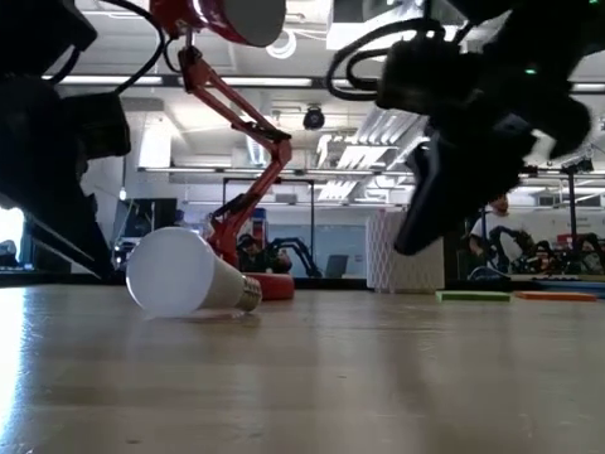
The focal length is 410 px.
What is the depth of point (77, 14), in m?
0.306
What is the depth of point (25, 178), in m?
0.264
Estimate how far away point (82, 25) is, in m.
0.316
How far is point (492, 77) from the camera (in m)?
0.197
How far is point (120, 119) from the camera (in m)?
0.320
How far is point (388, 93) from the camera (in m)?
0.294
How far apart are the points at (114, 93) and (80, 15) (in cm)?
6.0
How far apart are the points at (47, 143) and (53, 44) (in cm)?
9.8
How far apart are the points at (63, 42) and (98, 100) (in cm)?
5.0
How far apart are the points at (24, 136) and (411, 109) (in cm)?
26.7
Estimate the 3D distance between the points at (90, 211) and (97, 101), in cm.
9.7
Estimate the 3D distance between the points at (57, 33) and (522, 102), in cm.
31.3
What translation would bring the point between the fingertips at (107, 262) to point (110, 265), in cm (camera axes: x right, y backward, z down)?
-0.5, -1.7, 0.3
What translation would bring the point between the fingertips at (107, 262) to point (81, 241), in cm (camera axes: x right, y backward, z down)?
-0.8, 2.4, -1.6
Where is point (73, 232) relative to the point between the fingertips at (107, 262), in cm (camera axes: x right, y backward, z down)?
-1.2, 2.5, -2.2
